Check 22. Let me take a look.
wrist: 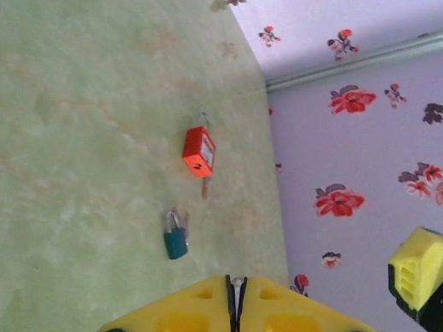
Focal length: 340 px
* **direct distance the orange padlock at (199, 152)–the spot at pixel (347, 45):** 25.7 inches
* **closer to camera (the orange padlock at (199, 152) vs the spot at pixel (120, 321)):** the spot at pixel (120, 321)
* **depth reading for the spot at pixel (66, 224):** 8.1 inches
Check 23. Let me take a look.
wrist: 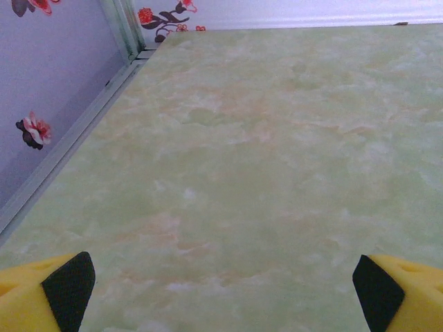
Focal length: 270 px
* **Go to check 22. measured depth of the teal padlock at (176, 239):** 12.1 inches
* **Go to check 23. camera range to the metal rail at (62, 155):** 11.7 inches
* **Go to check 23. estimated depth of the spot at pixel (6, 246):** 8.1 inches
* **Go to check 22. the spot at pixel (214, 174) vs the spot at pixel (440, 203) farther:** the spot at pixel (440, 203)
